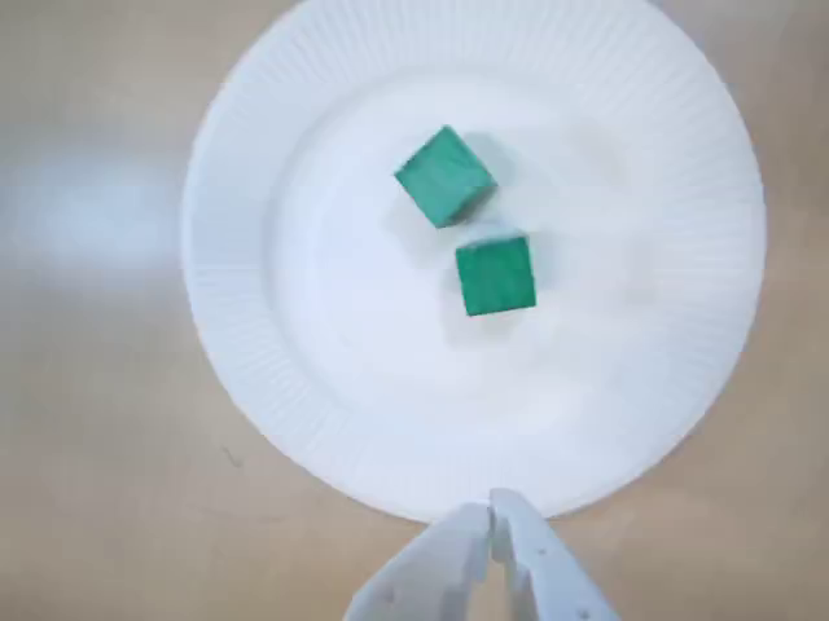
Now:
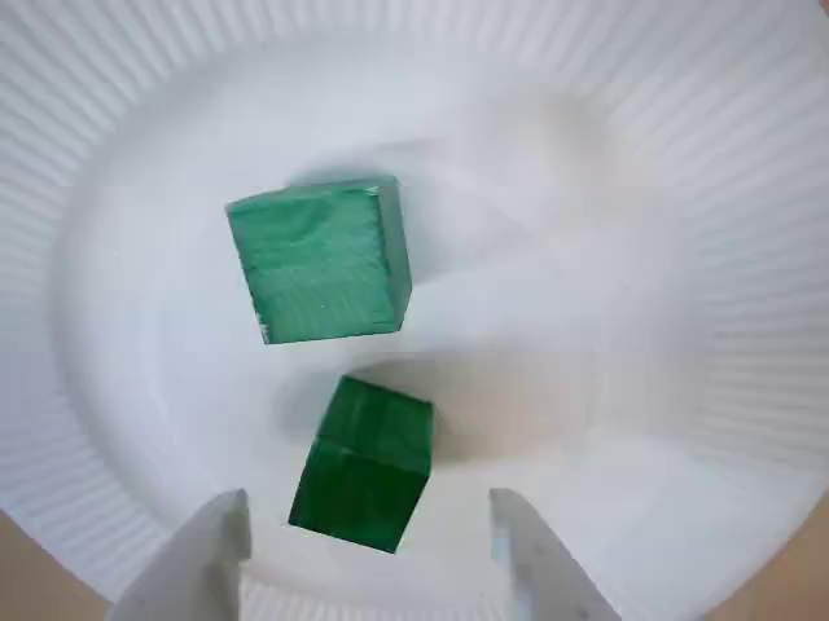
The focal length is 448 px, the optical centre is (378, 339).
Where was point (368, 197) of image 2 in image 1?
moved
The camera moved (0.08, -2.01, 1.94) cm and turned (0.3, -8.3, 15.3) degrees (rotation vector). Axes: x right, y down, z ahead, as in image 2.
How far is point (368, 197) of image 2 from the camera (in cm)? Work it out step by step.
Same point in image 1: it moved, so can't triangulate
Depth ~ 8.1 cm
